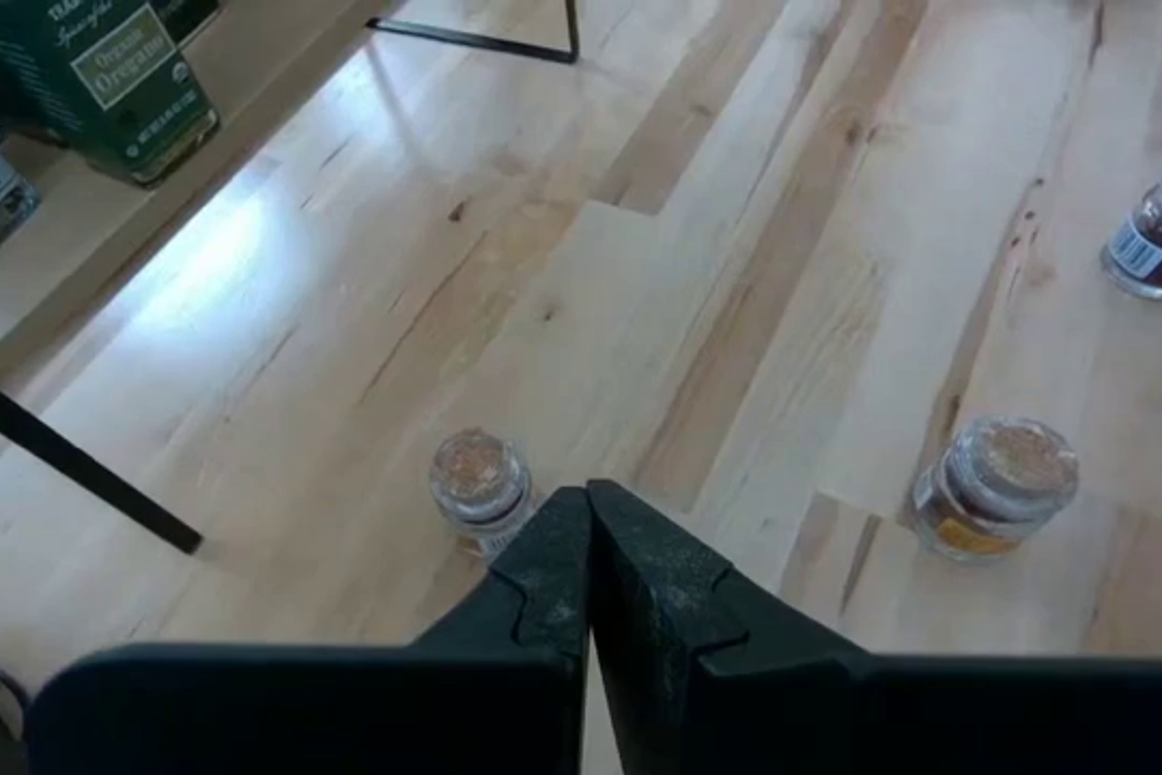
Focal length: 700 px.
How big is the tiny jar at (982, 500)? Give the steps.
Real span ≈ 6.4 cm
Edge pixels: (934, 549), (1052, 431)
Span in the image = √((1052 - 934)² + (549 - 431)²) = 167 px
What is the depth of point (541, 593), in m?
0.069
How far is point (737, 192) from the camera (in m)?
0.406
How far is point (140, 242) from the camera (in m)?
0.259
